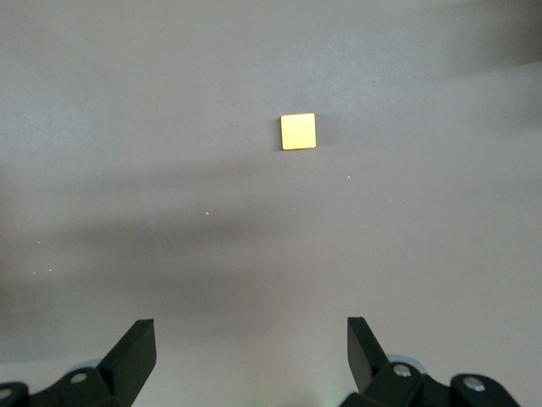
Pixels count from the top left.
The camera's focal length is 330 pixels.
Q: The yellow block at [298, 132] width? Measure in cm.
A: 5.0 cm.
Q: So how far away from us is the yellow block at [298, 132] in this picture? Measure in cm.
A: 48.3 cm.
